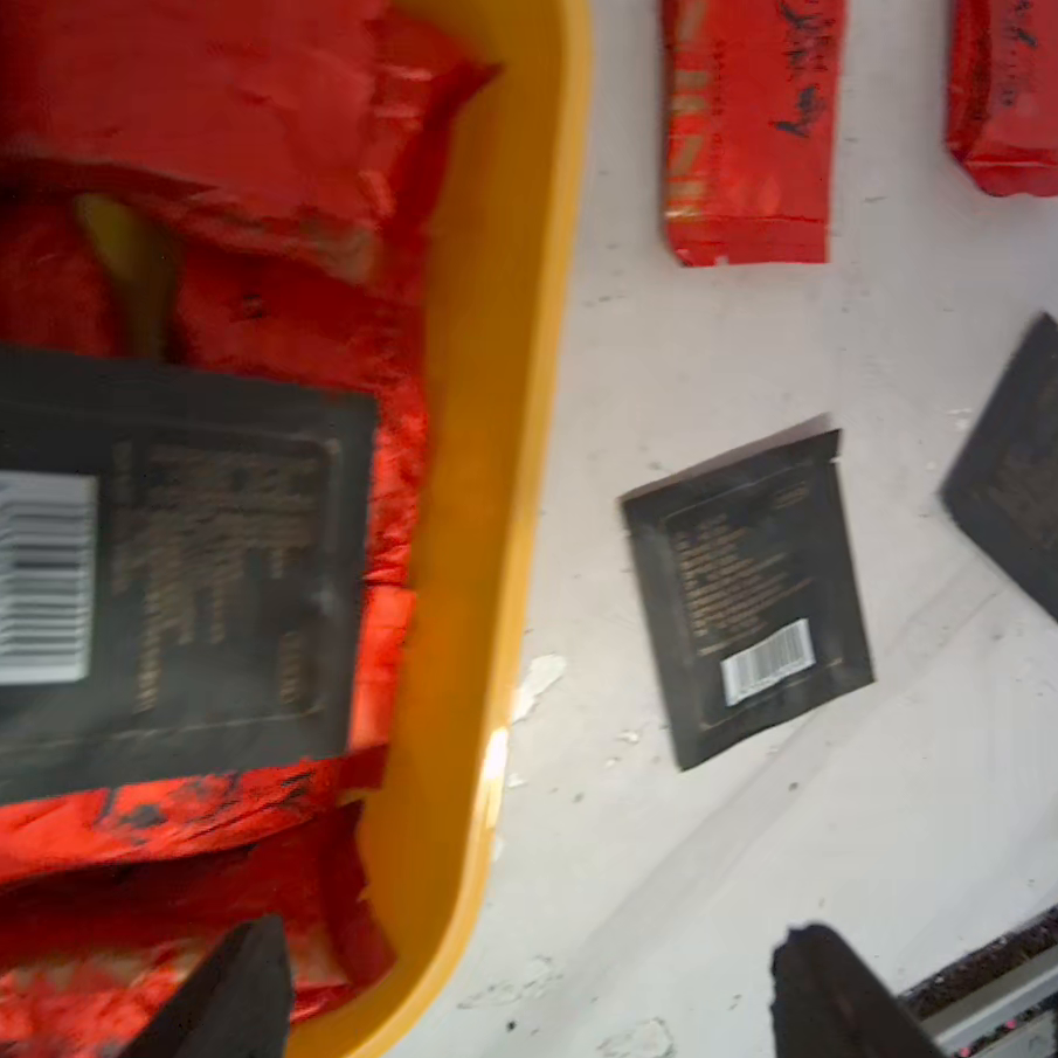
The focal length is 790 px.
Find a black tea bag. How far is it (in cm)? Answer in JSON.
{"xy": [737, 530], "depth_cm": 25.0}
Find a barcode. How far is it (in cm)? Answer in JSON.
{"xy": [35, 559], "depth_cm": 14.0}
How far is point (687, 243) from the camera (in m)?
0.226
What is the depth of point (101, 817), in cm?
16.2
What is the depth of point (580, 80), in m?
0.148
